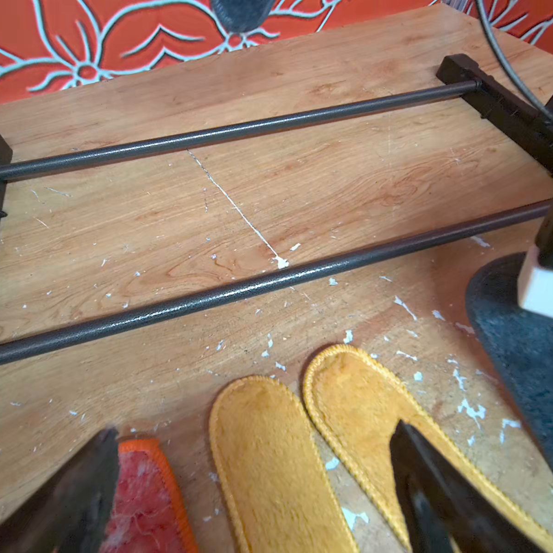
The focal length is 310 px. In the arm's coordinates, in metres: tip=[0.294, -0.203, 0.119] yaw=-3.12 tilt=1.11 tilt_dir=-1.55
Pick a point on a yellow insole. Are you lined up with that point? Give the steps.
Yellow insole: pixel (285, 515)
Going straight down, the gripper lands at: (244, 475)
Error right in the image ≈ 0.022 m
Error up in the image ≈ -0.016 m
Image right, in the arm's axes = (cos(yaw), sin(yaw)) = (cos(-3.12), sin(-3.12)) = (-1.000, -0.022)
Image up, in the arm's axes = (-sin(yaw), cos(yaw)) = (0.022, -1.000)
Move = error right × image right + error up × image up = 0.022 × (-1.000, -0.022) + (-0.016) × (0.022, -1.000) = (-0.022, 0.016) m
Target = tip + move = (0.294, -0.203) + (-0.022, 0.016) = (0.272, -0.187) m
Distance to move = √((-0.022)² + 0.016²) = 0.027 m
Lined up (within 0.02 m)? 0.027 ≥ 0.02, so no
